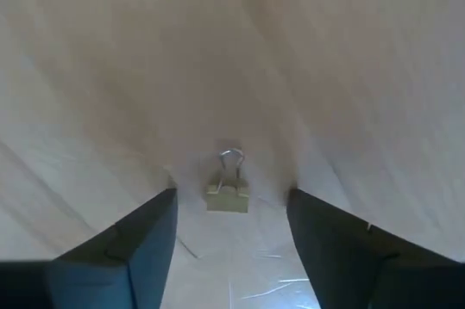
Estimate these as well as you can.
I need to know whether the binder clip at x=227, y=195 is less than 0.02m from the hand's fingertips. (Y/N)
Y
